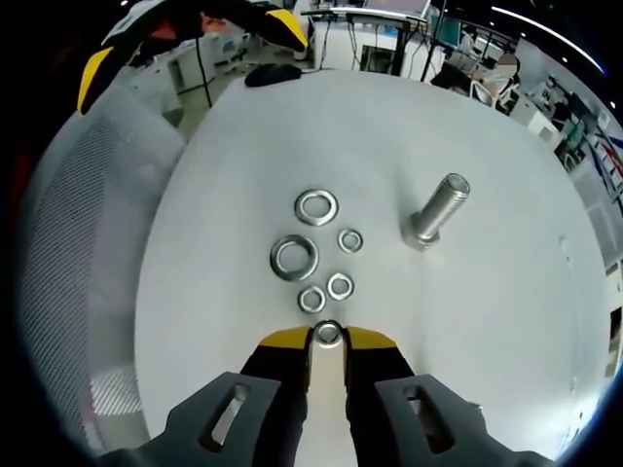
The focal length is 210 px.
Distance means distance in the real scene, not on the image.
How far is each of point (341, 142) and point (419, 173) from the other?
0.091 meters

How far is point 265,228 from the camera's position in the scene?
0.159m

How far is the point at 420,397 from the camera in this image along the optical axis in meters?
0.048

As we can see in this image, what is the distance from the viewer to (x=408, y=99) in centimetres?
28.7

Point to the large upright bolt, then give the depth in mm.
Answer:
(435, 208), 119 mm

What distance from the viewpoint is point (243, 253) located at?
149 mm

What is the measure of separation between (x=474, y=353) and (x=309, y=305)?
141mm

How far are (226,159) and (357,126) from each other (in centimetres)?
16.1

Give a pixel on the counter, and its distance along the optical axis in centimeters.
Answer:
(487, 322), 12.2 centimeters

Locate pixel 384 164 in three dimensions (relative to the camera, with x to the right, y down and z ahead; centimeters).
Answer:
(6.6, -7.5, 19.6)

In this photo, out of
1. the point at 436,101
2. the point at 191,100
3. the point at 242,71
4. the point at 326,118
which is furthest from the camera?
the point at 242,71

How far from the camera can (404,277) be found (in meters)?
0.142

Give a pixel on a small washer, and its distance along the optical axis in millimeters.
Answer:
(330, 334), 124 millimeters

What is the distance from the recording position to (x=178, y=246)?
0.494 ft

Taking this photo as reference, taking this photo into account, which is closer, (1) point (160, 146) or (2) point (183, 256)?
(2) point (183, 256)

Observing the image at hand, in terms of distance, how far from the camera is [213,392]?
0.049 meters

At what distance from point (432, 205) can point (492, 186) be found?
0.578 feet

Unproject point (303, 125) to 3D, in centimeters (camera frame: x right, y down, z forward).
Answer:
(-2.2, -13.9, 22.7)

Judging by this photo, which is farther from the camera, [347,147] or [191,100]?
[191,100]

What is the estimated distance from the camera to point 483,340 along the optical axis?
0.380ft
